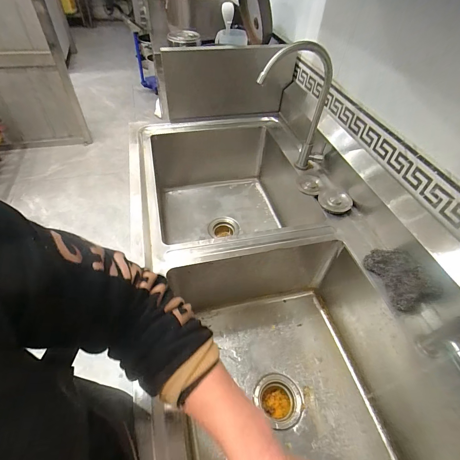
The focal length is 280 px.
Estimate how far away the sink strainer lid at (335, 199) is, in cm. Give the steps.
Endpoints: (317, 201), (353, 201)
Actual size ≈ 9.1 cm
Size in pixels = 353 - 317 = 36 px
Depth = focal length × actual size / size in pixels = 280 × 9.1 / 36 = 70.8 cm
